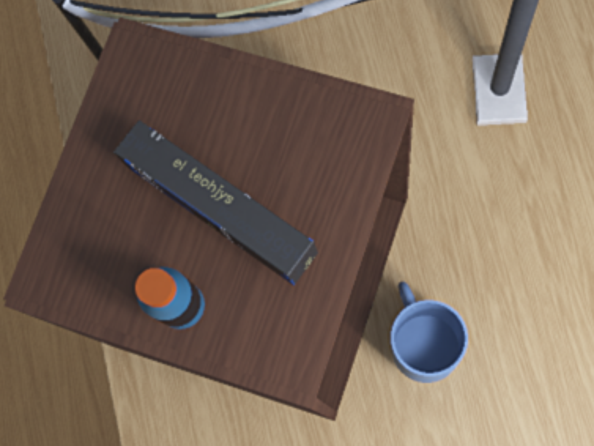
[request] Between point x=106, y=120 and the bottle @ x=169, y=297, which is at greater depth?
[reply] Point x=106, y=120.
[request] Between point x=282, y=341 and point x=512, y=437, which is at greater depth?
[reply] Point x=512, y=437.
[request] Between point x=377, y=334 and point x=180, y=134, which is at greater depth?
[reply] Point x=377, y=334.
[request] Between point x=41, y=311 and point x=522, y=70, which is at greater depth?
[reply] Point x=522, y=70.
